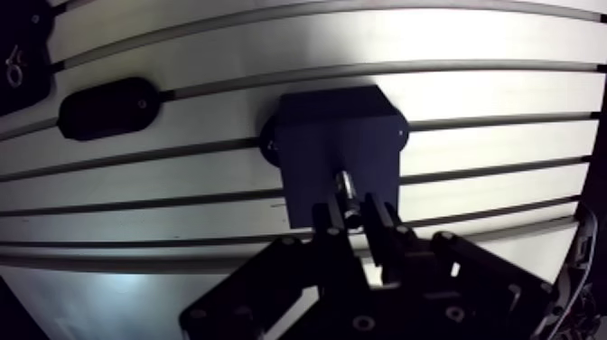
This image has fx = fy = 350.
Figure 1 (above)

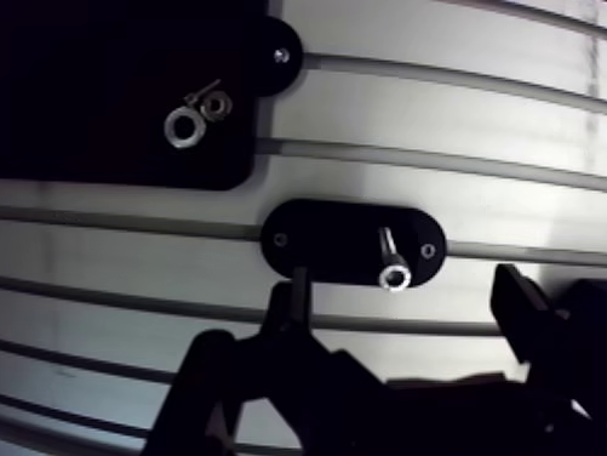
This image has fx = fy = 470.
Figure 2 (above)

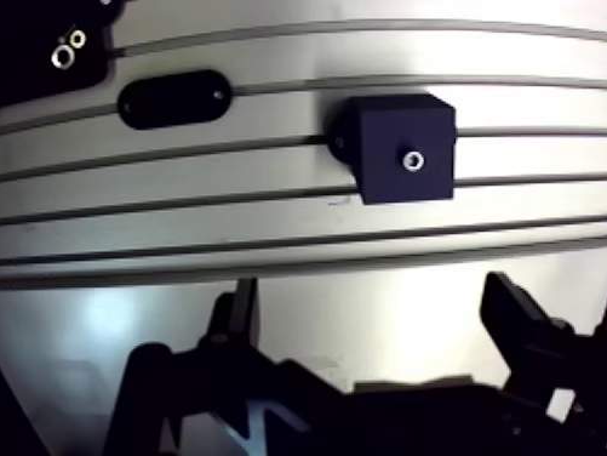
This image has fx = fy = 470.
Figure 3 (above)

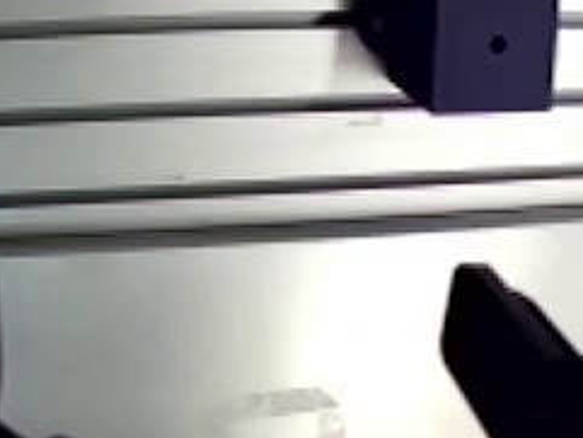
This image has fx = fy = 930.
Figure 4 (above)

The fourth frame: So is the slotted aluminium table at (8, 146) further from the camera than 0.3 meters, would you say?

yes

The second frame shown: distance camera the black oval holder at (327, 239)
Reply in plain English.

The black oval holder at (327, 239) lies at roughly 0.252 meters from the camera.

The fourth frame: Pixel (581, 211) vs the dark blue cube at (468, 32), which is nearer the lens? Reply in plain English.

Of pixel (581, 211) and the dark blue cube at (468, 32), the lower depth value goes to the dark blue cube at (468, 32).

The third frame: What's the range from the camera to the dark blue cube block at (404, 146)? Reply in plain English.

The dark blue cube block at (404, 146) appears at a camera distance of 0.343 meters.

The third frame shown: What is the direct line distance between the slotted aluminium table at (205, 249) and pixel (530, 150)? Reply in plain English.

The vector from the slotted aluminium table at (205, 249) to pixel (530, 150) has a length of 0.341 meters.

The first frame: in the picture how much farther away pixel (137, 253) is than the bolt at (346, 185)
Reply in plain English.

Compared with the bolt at (346, 185), pixel (137, 253) is farther from the lens by 0.155 meters.

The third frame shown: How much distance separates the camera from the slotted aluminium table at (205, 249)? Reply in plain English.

The slotted aluminium table at (205, 249) sits 0.461 meters from the camera.

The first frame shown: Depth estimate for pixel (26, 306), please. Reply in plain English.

The z-distance from the camera to pixel (26, 306) is 0.413 meters.

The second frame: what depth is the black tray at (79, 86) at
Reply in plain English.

Looking through the camera, the black tray at (79, 86) is about 0.247 meters away.

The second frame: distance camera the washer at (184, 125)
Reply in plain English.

The z-distance from the camera to the washer at (184, 125) is 0.251 meters.

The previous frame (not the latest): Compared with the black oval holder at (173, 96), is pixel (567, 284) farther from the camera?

yes

